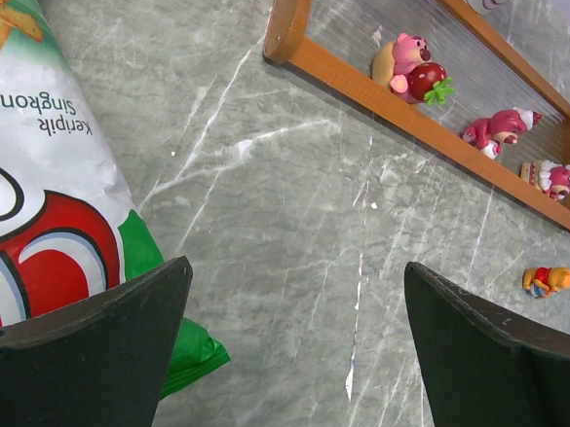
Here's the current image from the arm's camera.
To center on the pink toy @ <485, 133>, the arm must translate right.
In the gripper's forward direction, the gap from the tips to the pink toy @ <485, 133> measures 0.24 metres.
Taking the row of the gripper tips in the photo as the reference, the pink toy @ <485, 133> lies above it.
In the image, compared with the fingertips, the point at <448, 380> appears lower.
